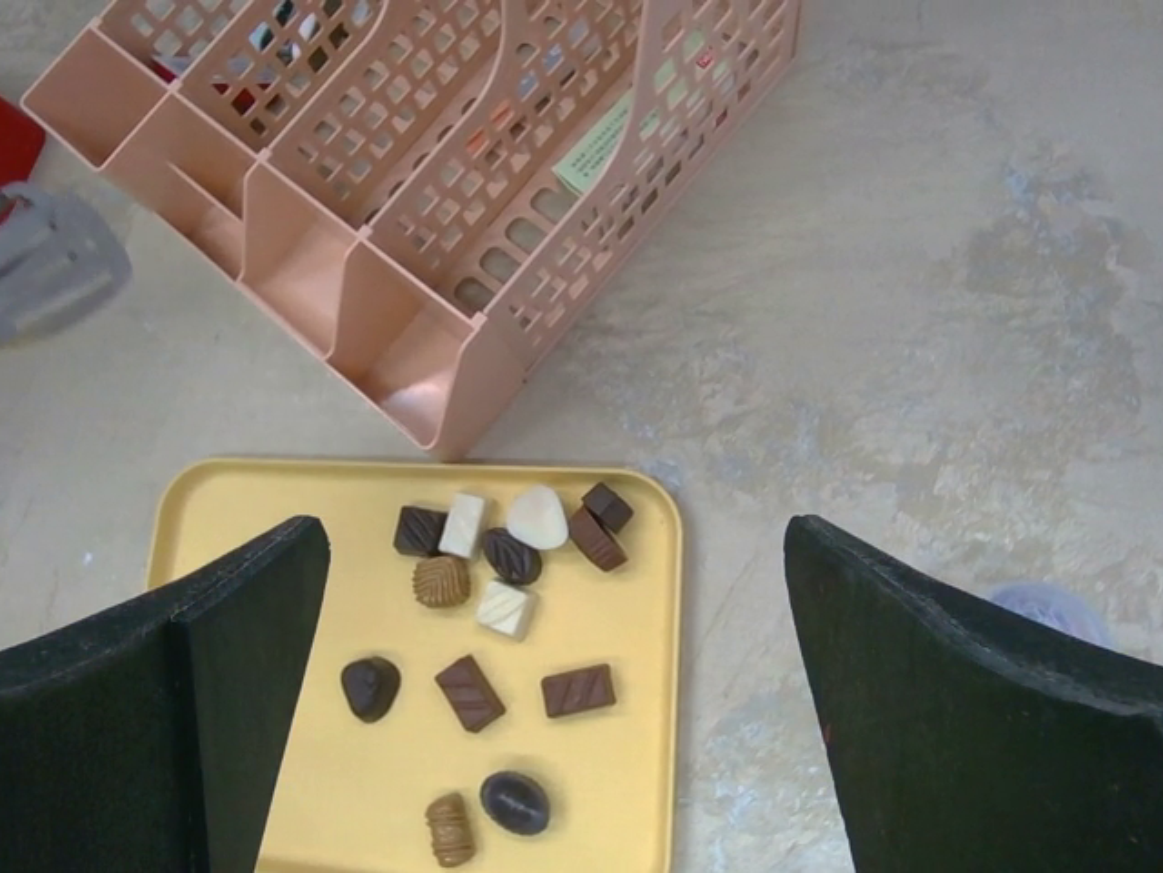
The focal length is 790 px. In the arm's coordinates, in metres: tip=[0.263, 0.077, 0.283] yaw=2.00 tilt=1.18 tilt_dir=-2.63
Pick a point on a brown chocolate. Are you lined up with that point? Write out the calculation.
Brown chocolate: pixel (587, 535)
Going straight down, the gripper lands at: (663, 621)
Offset right in the picture ≈ -0.035 m
Offset up in the picture ≈ 0.041 m
Picture right, in the arm's axes = (cos(yaw), sin(yaw)) = (cos(2.00), sin(2.00)) = (-0.416, 0.909)
Picture up, in the arm's axes = (-sin(yaw), cos(yaw)) = (-0.909, -0.416)
Move = offset right × picture right + offset up × picture up = -0.035 × (-0.416, 0.909) + 0.041 × (-0.909, -0.416) = (-0.023, -0.049) m
Goal = tip + move = (0.263, 0.077) + (-0.023, -0.049) = (0.240, 0.028) m
Distance to move = √((-0.023)² + (-0.049)²) = 0.054 m
Lined up (within 0.02 m)? 0.054 ≥ 0.02, so no
